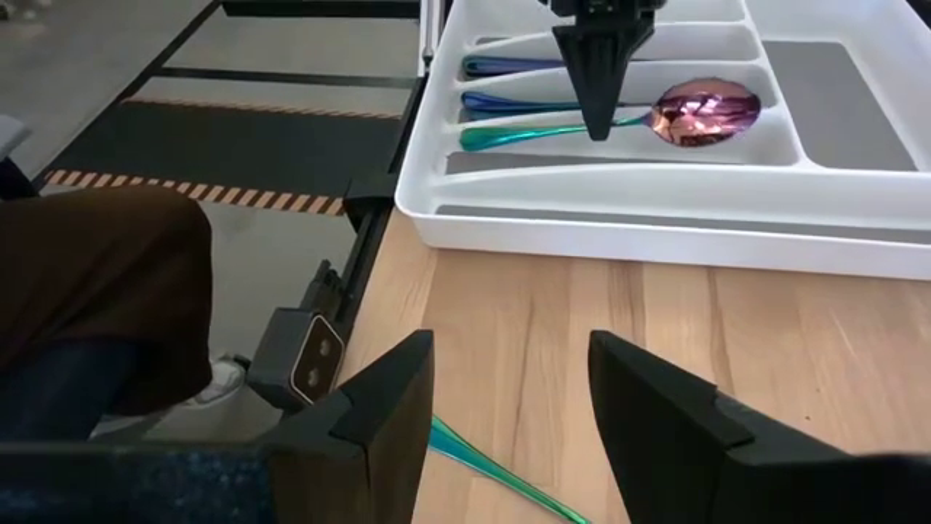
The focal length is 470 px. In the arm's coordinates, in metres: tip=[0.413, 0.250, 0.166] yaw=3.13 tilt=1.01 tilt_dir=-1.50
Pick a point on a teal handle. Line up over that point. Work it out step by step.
Teal handle: pixel (495, 466)
Spot straight below the gripper: (532, 494)
Error right in the picture ≈ -0.018 m
Error up in the picture ≈ 0.014 m
Picture right, in the arm's axes = (cos(yaw), sin(yaw)) = (cos(3.13), sin(3.13)) = (-1.000, 0.012)
Picture up, in the arm's axes = (-sin(yaw), cos(yaw)) = (-0.012, -1.000)
Move = error right × picture right + error up × picture up = -0.018 × (-1.000, 0.012) + 0.014 × (-0.012, -1.000) = (0.018, -0.014) m
Goal = tip + move = (0.413, 0.250) + (0.018, -0.014) = (0.431, 0.236) m
Distance to move = √(0.018² + (-0.014)²) = 0.023 m
Already lined up (within 0.02 m)? 0.023 ≥ 0.02, so no
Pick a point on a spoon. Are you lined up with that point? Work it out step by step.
Spoon: pixel (710, 112)
Spot straight below the gripper: (532, 494)
Error right in the picture ≈ 0.145 m
Error up in the picture ≈ 0.231 m
Picture right, in the arm's axes = (cos(yaw), sin(yaw)) = (cos(3.13), sin(3.13)) = (-1.000, 0.012)
Picture up, in the arm's axes = (-sin(yaw), cos(yaw)) = (-0.012, -1.000)
Move = error right × picture right + error up × picture up = 0.145 × (-1.000, 0.012) + 0.231 × (-0.012, -1.000) = (-0.148, -0.229) m
Goal = tip + move = (0.413, 0.250) + (-0.148, -0.229) = (0.265, 0.021) m
Distance to move = √((-0.148)² + (-0.229)²) = 0.273 m
Lined up (within 0.02 m)? 0.273 ≥ 0.02, so no
